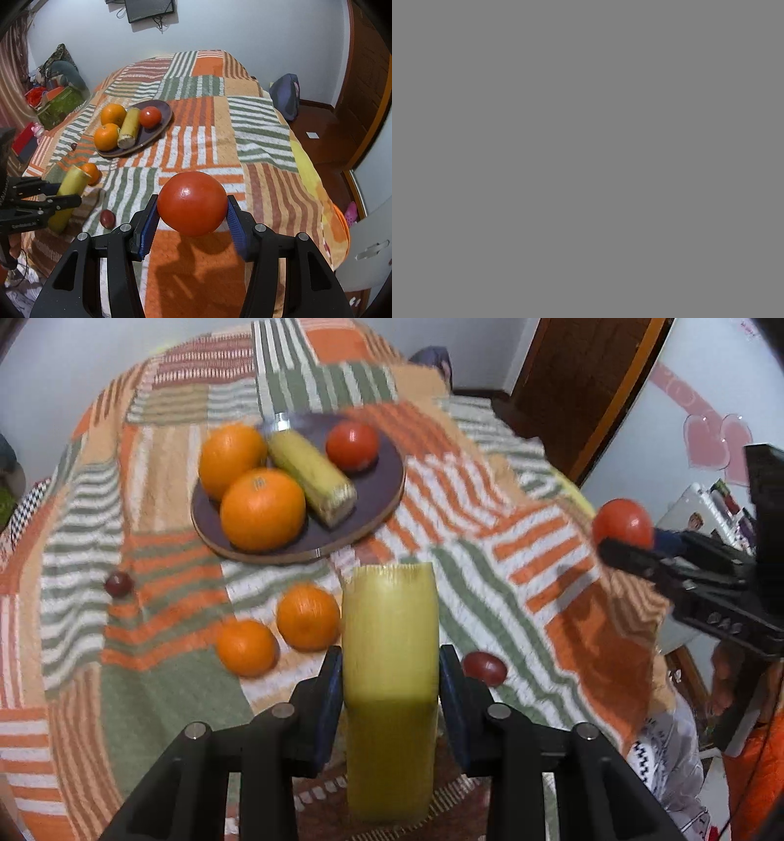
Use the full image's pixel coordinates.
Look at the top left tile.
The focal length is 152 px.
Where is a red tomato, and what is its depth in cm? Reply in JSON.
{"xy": [192, 203], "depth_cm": 9.0}
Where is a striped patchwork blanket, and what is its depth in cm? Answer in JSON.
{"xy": [257, 146], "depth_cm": 24.0}
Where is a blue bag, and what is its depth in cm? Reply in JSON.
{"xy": [285, 97], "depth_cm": 104.7}
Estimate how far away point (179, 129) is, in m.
0.287
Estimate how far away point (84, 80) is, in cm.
119.6
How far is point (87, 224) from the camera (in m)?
0.164
